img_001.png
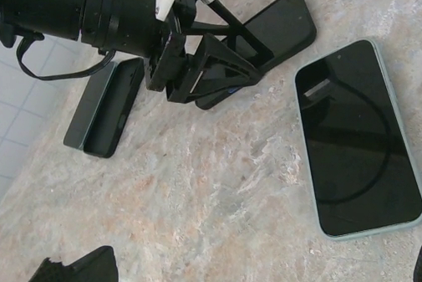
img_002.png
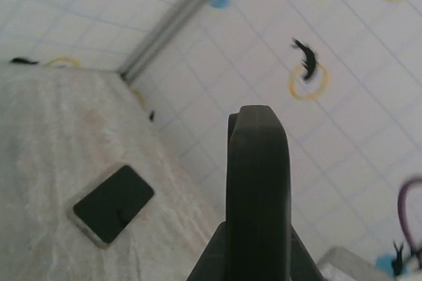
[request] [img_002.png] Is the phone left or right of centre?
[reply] Left
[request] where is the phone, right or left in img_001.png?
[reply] Right
